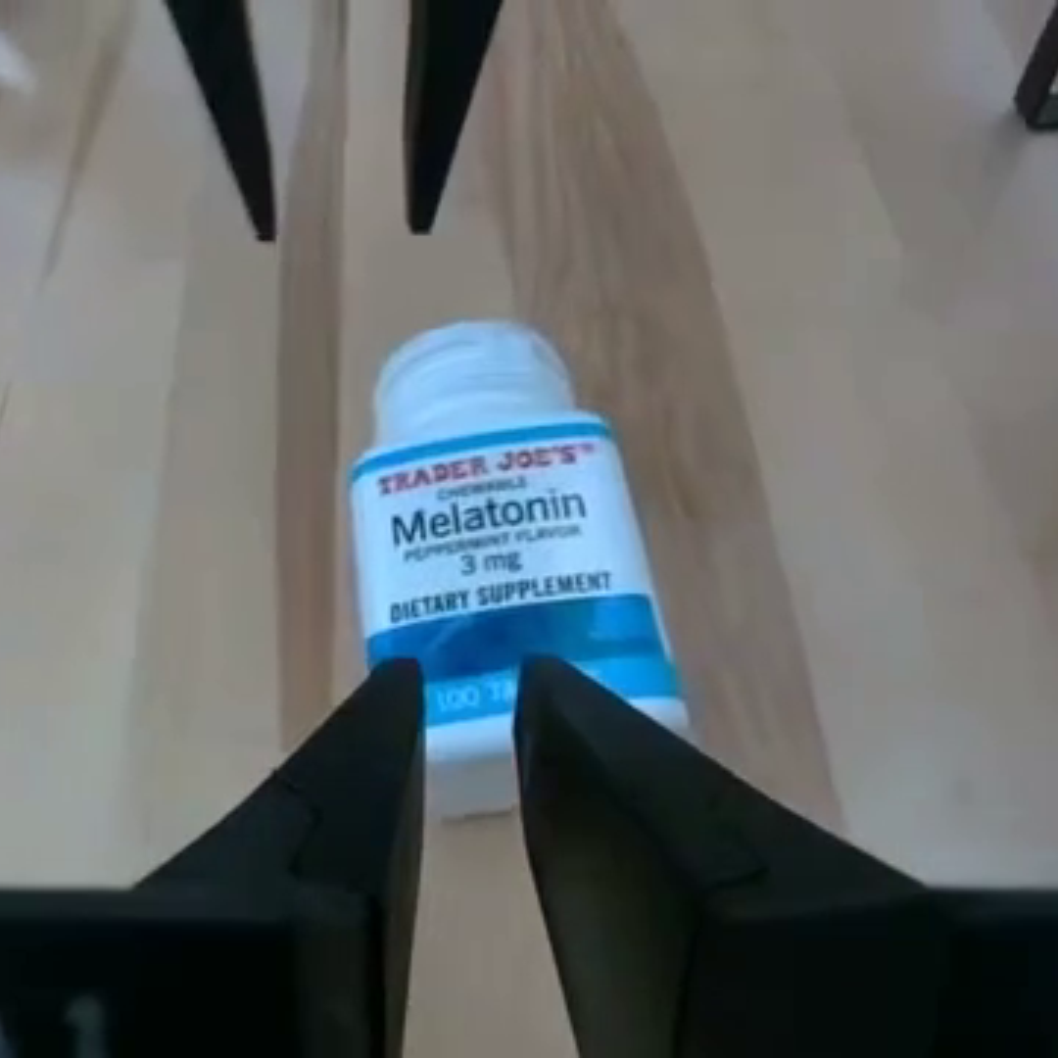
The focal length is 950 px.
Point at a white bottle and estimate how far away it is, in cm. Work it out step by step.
Pixel: (504, 574)
Edges: (358, 598), (637, 525)
Size in pixels = √((637 − 358)² + (598 − 525)²) = 288 px
Real size ≈ 4.8 cm
Distance from the camera = focal length × real size / size in pixels = 950 × 4.8 / 288 = 15.8 cm
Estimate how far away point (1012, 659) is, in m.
0.171
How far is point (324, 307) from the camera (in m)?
0.245
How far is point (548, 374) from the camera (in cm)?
18.6
